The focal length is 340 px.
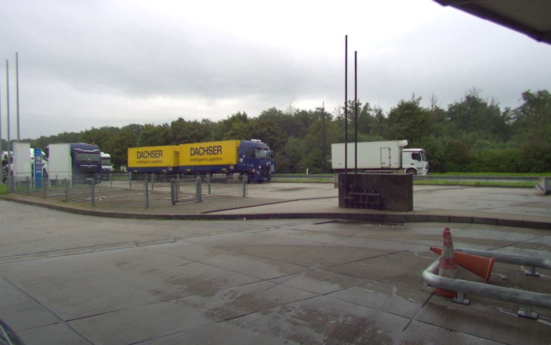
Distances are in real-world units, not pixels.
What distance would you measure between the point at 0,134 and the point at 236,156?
19.8 m

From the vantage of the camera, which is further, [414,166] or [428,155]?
[428,155]

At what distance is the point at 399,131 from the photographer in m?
43.2

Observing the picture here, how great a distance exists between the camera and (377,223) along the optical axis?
30.6 ft

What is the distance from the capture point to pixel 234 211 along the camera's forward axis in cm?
1039

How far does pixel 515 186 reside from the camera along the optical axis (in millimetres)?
21507

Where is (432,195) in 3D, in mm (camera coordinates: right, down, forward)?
(7838, 1109, 17090)

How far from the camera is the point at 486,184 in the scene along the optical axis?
22693mm

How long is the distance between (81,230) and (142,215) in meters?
2.03

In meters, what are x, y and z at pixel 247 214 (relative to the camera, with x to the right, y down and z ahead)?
(-0.81, 1.16, 9.69)

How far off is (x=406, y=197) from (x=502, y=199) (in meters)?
7.93

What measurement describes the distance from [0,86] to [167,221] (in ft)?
93.0

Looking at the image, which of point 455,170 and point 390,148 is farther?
point 455,170

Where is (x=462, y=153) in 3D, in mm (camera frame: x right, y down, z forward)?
(22137, -2179, 40270)

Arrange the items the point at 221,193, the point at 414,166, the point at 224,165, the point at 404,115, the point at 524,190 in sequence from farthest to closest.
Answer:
the point at 404,115 > the point at 414,166 > the point at 224,165 > the point at 524,190 > the point at 221,193

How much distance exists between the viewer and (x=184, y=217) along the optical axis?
381 inches

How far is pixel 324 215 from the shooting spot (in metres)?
9.54

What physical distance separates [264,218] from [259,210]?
1.04 metres

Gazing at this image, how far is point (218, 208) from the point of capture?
1128 cm

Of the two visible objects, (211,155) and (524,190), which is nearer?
(524,190)

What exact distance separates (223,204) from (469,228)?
7652 mm

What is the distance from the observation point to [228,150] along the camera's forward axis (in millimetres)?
32016

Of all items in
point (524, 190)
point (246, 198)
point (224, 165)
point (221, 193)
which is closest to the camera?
point (246, 198)
